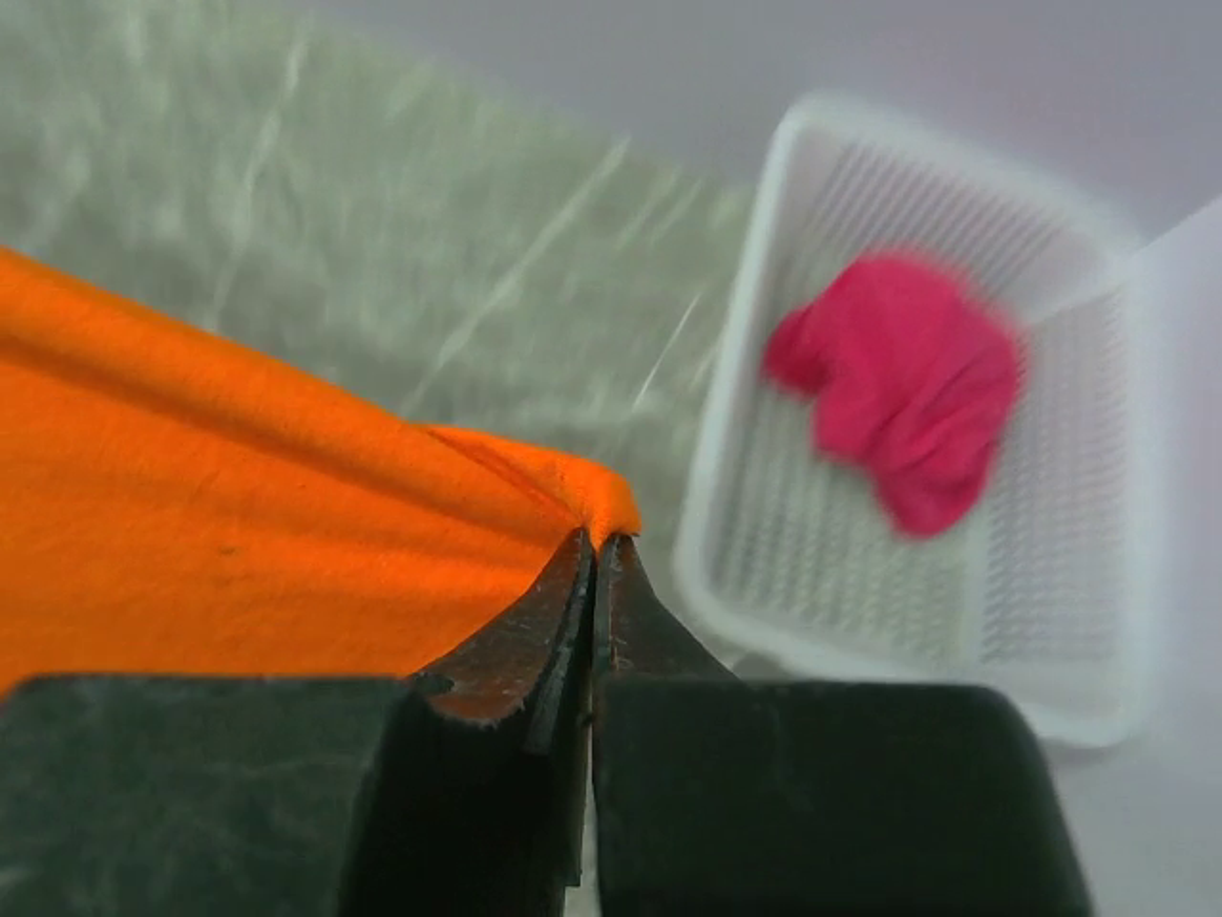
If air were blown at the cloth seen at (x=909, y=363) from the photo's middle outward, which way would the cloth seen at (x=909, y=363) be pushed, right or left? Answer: right
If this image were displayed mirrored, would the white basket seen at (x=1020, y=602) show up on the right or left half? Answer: left
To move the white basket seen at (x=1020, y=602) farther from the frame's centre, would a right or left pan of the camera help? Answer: left
